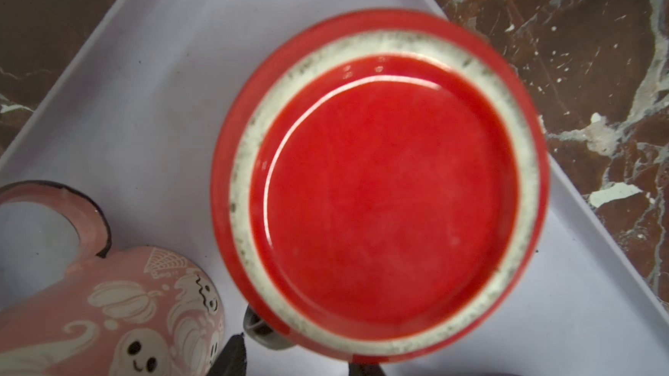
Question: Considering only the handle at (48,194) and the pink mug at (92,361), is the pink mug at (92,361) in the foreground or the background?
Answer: The foreground

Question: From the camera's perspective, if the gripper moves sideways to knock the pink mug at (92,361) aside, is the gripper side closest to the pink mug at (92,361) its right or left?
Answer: Left

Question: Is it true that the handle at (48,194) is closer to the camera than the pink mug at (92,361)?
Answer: No

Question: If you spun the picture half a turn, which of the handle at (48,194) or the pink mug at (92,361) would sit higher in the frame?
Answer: The pink mug

